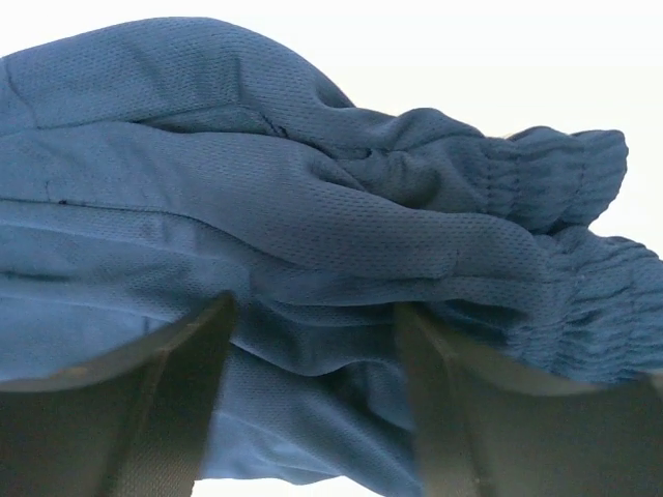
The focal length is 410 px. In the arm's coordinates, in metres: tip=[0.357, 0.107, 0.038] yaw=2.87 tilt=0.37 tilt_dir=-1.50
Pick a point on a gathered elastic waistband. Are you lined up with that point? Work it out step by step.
Gathered elastic waistband: at (559, 176)
Spot straight below the gripper: (314, 299)
Error right in the image ≈ 0.069 m
Error up in the image ≈ 0.054 m
Image right, in the arm's axes = (cos(yaw), sin(yaw)) = (cos(2.87), sin(2.87)) = (-0.963, 0.268)
Image up, in the arm's axes = (-sin(yaw), cos(yaw)) = (-0.268, -0.963)
Move = error right · image right + error up · image up = 0.069 · (-0.963, 0.268) + 0.054 · (-0.268, -0.963) = (-0.081, -0.034) m
Goal = tip + move = (0.357, 0.107) + (-0.081, -0.034) = (0.276, 0.073) m
Distance to move = √((-0.081)² + (-0.034)²) = 0.088 m
Lined up (within 0.02 m)? 0.088 ≥ 0.02, so no
